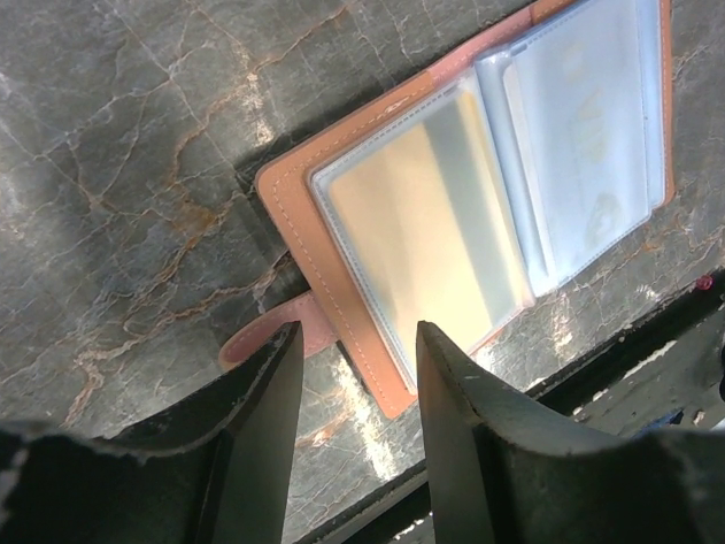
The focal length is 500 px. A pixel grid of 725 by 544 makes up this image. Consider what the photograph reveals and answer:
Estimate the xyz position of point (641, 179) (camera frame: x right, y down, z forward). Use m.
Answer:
(0.110, -0.036, 0.194)

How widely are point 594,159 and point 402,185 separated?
0.080 metres

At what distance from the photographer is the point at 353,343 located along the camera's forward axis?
16.1cm

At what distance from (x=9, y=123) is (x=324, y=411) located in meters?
0.123

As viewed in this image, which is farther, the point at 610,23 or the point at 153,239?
the point at 610,23

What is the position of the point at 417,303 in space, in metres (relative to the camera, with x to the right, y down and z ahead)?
(0.018, 0.010, 0.166)

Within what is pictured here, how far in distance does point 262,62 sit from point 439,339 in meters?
0.082

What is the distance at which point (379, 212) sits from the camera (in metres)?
0.145

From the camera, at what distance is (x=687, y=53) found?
196mm

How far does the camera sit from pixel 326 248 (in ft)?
0.467

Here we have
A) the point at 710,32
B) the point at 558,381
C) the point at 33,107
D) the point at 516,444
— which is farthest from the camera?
the point at 558,381

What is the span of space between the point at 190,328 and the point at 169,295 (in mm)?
12

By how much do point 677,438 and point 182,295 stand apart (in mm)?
124

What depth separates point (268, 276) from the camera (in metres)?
0.145

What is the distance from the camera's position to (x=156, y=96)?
0.115 meters

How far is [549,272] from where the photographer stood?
18.9 cm

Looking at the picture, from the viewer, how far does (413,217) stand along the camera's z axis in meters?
0.151

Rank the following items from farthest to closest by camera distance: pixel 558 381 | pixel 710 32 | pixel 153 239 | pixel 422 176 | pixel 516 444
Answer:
pixel 558 381
pixel 710 32
pixel 422 176
pixel 153 239
pixel 516 444

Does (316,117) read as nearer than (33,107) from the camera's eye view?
No

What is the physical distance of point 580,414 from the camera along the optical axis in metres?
0.260

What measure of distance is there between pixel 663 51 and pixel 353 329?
0.151m

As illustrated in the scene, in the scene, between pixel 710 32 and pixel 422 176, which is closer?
pixel 422 176

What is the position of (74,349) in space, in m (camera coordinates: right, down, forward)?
(-0.074, 0.020, 0.127)
